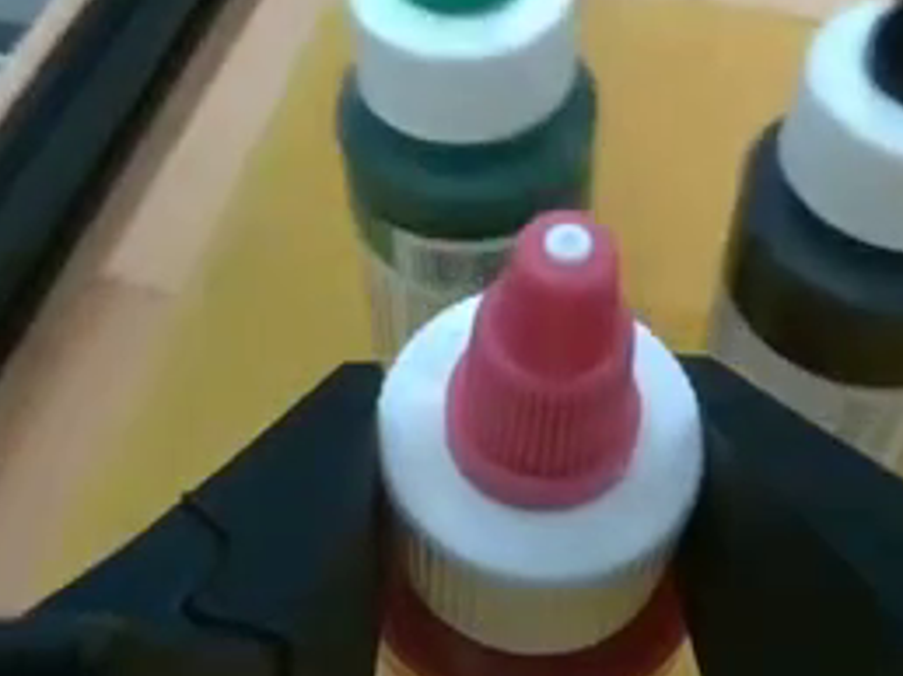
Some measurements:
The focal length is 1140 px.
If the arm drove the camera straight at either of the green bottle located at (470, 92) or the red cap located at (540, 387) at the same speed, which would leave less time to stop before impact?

the red cap

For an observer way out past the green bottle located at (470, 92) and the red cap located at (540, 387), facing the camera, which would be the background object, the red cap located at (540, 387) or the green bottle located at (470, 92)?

the red cap

